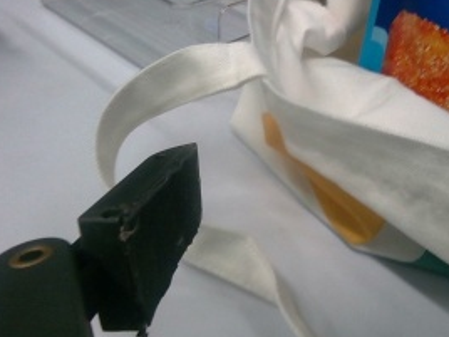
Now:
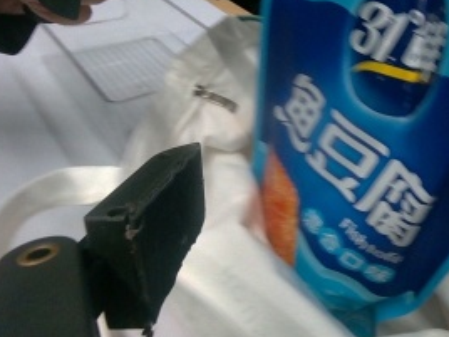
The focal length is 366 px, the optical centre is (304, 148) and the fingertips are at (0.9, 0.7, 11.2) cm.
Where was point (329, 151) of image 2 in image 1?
out of view
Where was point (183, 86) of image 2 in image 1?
out of view
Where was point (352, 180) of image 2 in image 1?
out of view
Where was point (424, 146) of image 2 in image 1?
out of view
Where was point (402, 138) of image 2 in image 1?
out of view
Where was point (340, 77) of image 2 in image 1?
out of view
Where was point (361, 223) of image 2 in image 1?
out of view
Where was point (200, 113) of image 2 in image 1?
[288, 10]
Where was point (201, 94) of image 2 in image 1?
out of view
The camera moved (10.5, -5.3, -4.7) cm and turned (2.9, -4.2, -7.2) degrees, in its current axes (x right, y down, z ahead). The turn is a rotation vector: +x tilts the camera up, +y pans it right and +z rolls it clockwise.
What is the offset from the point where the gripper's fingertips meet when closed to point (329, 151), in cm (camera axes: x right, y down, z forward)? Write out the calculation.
In image 1: out of view, so can't triangulate
Estimated depth ~ 19.6 cm
Right of the camera = (x - centre x) * depth / focal length = (329 - 304) * 19.6 / 366 = 1.3 cm
Down from the camera = (y - centre y) * depth / focal length = (151 - 148) * 19.6 / 366 = 0.2 cm
Offset = (right, down, depth) - fingertips = (1.3, 0.2, 19.6) - (0.9, 0.7, 11.2) = (0.4, -0.5, 8.4) cm
Between the fingers? no
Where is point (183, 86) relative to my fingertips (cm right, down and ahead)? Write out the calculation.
In image 1: out of view, so can't triangulate
Estimated depth ~ 29.1 cm
Right of the camera = (x - centre x) * depth / focal length = (183 - 304) * 29.1 / 366 = -9.6 cm
Down from the camera = (y - centre y) * depth / focal length = (86 - 148) * 29.1 / 366 = -4.9 cm
Offset = (right, down, depth) - fingertips = (-9.6, -4.9, 29.1) - (0.9, 0.7, 11.2) = (-10.5, -5.6, 17.9) cm
Between the fingers? no
